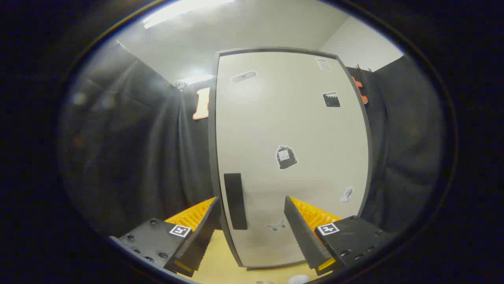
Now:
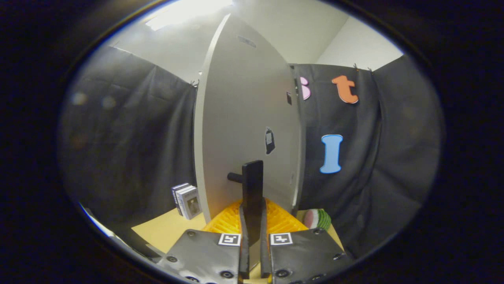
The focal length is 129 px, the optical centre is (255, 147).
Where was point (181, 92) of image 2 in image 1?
[164, 95]
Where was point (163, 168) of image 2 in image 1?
[150, 193]
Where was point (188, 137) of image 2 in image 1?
[175, 151]
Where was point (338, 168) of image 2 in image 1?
hidden
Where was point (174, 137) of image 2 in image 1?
[159, 152]
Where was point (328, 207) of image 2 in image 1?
hidden
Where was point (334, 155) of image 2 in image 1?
hidden
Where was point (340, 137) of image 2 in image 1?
hidden
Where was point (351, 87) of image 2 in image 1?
[359, 88]
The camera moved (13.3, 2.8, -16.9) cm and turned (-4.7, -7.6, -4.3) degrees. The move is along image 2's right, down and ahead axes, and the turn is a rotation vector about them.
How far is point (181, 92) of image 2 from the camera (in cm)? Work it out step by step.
Match in image 1: (164, 95)
Lens distortion: too large to triangulate
Estimated depth: about 88.4 cm
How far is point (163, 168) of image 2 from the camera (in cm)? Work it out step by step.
Match in image 1: (150, 193)
Lens distortion: too large to triangulate
Estimated depth: about 75.2 cm
